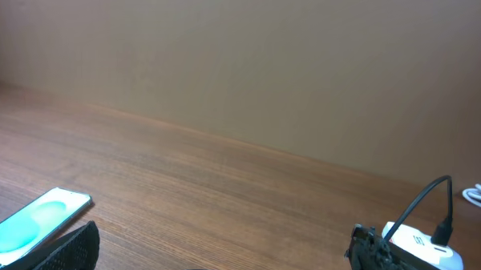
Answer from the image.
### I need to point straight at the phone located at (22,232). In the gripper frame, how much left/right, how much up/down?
left: 0.244 meters, down: 0.153 meters

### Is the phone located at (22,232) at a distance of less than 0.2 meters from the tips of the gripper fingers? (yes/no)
no

